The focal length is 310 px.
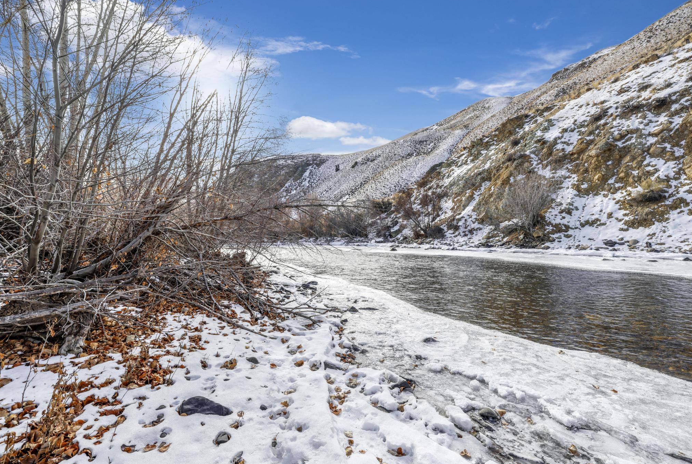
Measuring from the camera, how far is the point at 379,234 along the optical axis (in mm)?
31625

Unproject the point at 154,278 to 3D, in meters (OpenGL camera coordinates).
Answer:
(-3.27, -0.79, -5.27)

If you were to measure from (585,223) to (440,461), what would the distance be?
71.3ft

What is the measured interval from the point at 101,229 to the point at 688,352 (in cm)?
849

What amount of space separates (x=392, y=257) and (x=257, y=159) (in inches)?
506

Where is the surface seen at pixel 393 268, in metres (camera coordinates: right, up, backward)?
(2.11, -1.60, -13.78)

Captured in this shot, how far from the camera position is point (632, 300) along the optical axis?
7.25m

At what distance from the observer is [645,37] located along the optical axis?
3682 centimetres

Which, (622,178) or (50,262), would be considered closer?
(50,262)

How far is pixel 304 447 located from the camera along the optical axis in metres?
2.32

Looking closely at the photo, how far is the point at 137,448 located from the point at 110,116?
136 inches

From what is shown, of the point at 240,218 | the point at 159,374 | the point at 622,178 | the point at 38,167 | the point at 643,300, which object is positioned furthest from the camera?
the point at 622,178

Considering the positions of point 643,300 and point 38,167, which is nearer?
point 38,167

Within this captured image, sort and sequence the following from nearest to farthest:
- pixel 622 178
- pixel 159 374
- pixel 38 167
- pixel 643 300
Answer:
1. pixel 159 374
2. pixel 38 167
3. pixel 643 300
4. pixel 622 178

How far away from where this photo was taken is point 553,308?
22.3 ft

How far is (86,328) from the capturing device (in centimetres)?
333

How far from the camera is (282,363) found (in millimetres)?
3793

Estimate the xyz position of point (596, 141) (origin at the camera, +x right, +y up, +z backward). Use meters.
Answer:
(17.92, 6.50, -22.27)

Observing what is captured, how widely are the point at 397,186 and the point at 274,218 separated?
43244 millimetres

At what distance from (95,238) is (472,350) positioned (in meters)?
5.74

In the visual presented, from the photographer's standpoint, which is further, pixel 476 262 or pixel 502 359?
pixel 476 262

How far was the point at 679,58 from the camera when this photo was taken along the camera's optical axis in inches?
914

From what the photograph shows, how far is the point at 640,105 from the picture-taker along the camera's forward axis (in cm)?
2182
